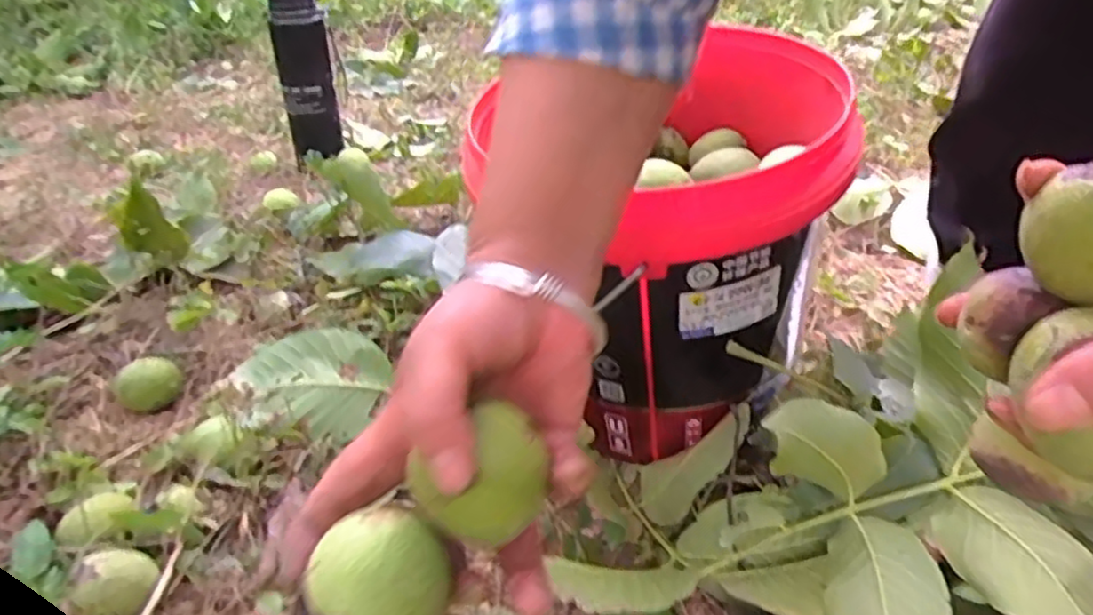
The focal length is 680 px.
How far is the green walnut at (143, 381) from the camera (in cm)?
62.2
